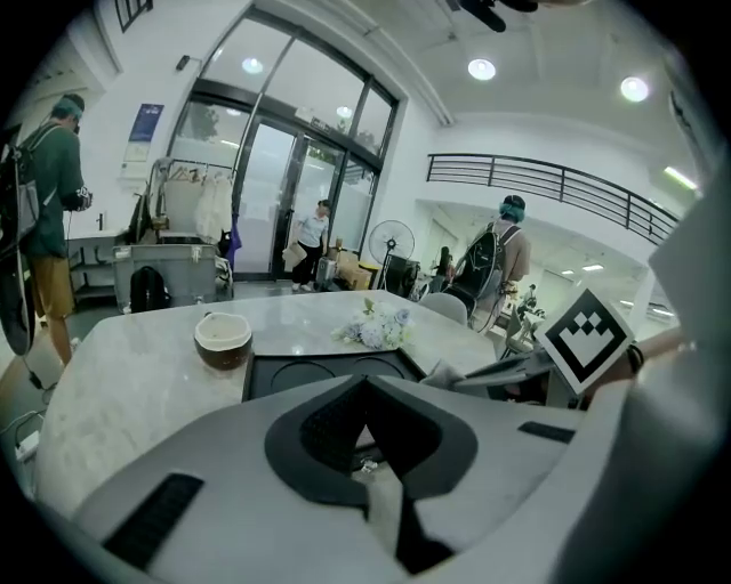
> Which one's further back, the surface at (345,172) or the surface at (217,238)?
The surface at (345,172).
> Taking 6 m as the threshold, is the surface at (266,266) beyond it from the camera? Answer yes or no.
No.
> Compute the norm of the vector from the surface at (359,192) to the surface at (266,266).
2.30 m.
